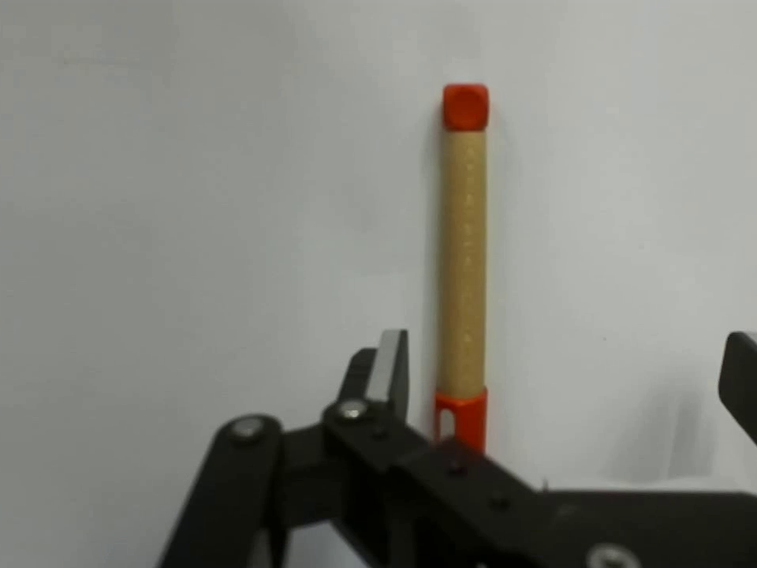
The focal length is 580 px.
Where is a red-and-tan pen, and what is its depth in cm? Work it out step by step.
Pixel: (460, 397)
Endpoints: (441, 267), (485, 268)
Size in the image = sqrt((485 - 441)**2 + (268 - 267)**2) = 44 px
Physical size ~ 1.2 cm
Distance from the camera = focal length * physical size / size in the image = 580 * 1.2 / 44 = 15.8 cm
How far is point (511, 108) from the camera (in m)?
0.153
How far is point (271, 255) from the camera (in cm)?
16.4
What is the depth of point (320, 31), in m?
0.146
